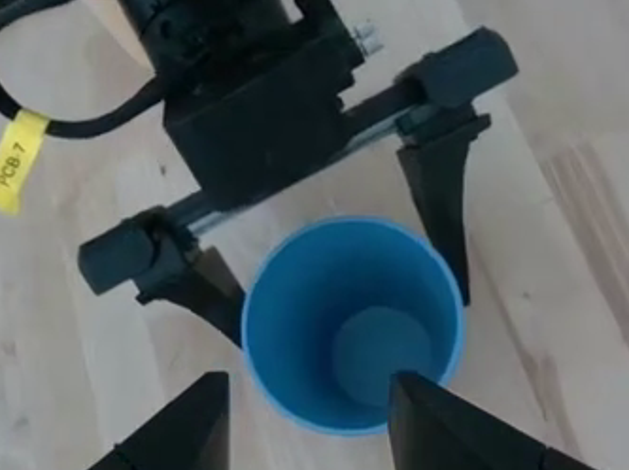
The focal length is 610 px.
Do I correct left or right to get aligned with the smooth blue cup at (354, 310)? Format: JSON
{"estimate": "right"}
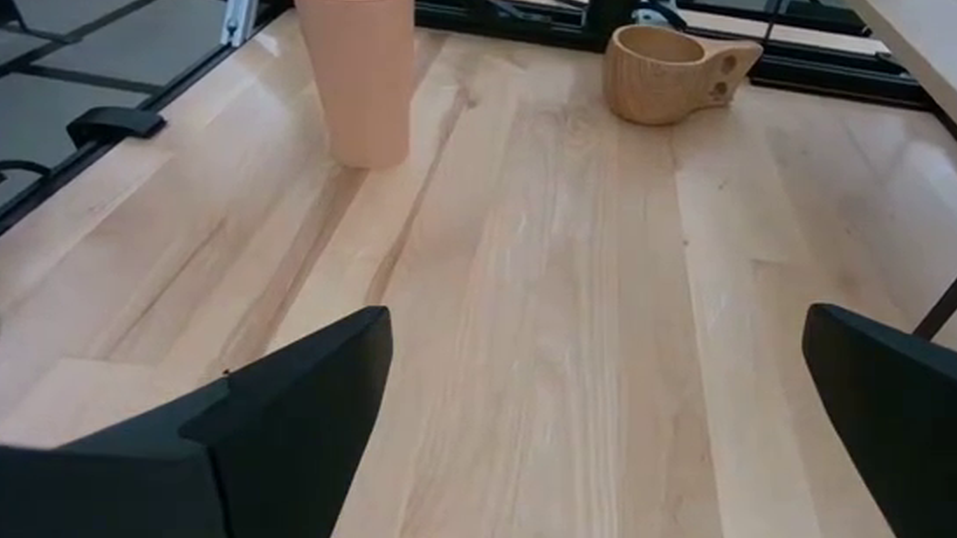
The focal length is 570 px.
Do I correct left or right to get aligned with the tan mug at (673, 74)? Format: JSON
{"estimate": "right"}
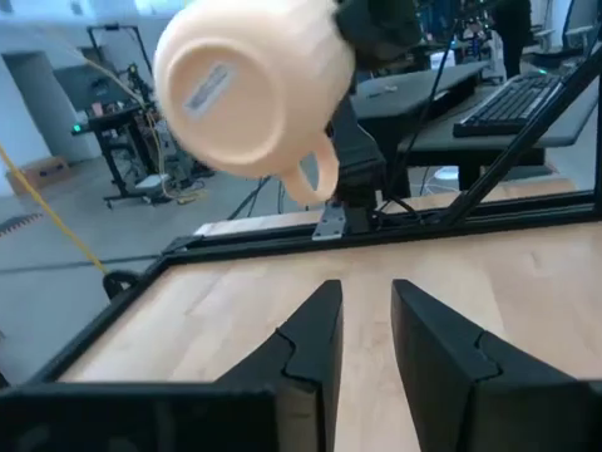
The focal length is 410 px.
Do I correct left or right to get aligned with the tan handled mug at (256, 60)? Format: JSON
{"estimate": "left"}
